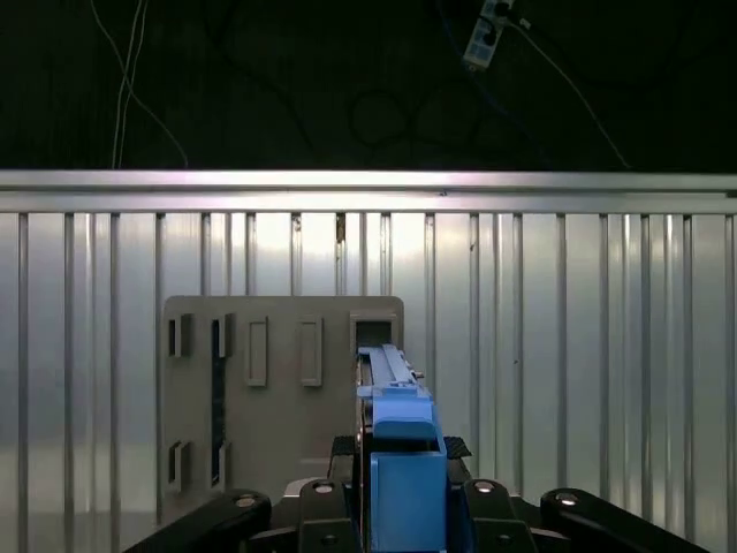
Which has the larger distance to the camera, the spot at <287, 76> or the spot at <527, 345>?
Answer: The spot at <287, 76>.
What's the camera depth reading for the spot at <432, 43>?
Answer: Approx. 1240 millimeters.
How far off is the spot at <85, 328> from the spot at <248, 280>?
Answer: Approx. 149 millimeters.
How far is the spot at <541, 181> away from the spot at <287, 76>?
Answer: Approx. 1020 millimeters.
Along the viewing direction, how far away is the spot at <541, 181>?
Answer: Approx. 412 millimeters.
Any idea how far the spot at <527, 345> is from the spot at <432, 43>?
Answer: Approx. 1089 millimeters.
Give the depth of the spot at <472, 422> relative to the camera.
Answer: Approx. 411 millimeters.
